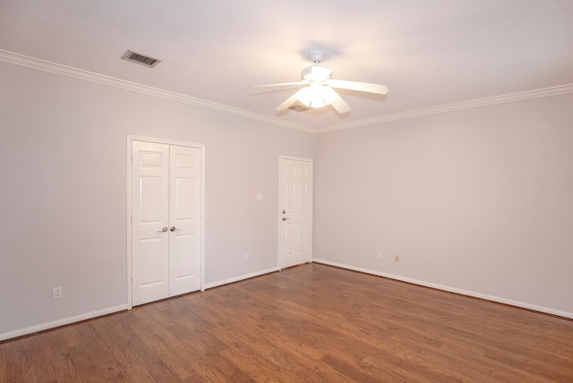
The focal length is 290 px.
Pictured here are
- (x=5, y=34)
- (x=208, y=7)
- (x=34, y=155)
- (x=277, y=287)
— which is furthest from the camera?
(x=277, y=287)

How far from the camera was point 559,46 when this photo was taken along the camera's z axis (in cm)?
251

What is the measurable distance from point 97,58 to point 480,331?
4872 millimetres

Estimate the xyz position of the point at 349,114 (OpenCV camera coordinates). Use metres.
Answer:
(1.07, -1.29, 4.95)

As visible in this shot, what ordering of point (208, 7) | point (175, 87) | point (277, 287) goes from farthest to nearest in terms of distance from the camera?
point (277, 287) > point (175, 87) > point (208, 7)

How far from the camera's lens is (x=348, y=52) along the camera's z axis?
268 cm

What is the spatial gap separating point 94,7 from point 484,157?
4614 millimetres

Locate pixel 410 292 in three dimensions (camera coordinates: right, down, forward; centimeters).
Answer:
(185, 150, 433)

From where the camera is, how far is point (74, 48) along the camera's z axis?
8.99 ft

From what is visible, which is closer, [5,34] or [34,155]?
[5,34]

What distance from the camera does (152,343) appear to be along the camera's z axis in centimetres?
291

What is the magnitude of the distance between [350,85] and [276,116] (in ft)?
9.02

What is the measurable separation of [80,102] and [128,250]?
70.2 inches

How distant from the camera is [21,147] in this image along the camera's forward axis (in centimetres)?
296

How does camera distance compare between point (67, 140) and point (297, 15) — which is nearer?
point (297, 15)

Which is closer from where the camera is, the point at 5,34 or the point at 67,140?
the point at 5,34

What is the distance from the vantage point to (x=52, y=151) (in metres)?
3.14

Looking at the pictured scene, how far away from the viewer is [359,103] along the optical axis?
429 centimetres

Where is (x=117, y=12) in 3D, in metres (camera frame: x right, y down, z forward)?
(-1.22, -1.30, 2.16)

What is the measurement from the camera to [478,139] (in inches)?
161

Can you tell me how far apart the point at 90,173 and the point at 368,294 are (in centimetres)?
390

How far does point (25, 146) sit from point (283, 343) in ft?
10.6

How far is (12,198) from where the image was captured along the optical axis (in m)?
2.91
